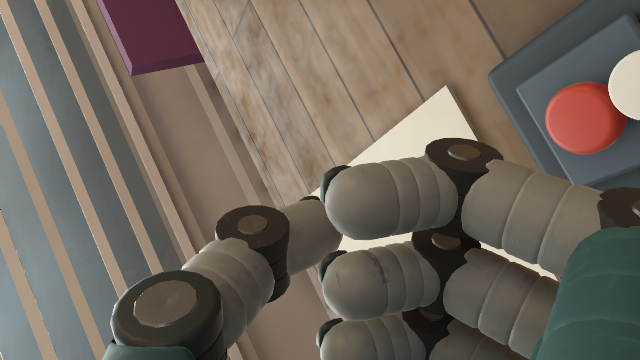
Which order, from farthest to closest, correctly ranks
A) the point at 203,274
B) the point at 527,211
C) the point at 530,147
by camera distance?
the point at 530,147
the point at 203,274
the point at 527,211

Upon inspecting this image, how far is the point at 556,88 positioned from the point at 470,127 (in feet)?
0.306

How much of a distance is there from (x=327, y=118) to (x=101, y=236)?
80.9 cm

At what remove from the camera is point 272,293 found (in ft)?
0.413

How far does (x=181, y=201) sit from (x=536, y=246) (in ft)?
3.934

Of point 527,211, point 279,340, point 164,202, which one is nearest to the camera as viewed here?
point 527,211

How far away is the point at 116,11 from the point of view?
0.928 meters

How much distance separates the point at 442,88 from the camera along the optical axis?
0.348 m

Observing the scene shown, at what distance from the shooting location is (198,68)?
1.302 meters

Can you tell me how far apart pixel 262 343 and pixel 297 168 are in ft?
2.817

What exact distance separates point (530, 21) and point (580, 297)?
268mm

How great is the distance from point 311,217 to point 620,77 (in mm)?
140

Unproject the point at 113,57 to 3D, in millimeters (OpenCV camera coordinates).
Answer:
(-584, -346, 1269)

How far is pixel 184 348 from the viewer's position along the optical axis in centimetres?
8.9

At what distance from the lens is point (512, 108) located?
0.280 m

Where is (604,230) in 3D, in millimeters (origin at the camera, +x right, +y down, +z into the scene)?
(46, 8, 73)

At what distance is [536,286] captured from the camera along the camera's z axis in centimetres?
9.2

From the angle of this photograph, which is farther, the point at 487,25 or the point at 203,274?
the point at 487,25

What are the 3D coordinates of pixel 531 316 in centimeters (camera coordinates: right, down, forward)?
(4.2, 2.7, 8.9)

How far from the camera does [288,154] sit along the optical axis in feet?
1.924

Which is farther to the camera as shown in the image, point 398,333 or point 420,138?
point 420,138

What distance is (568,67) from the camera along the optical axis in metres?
0.240
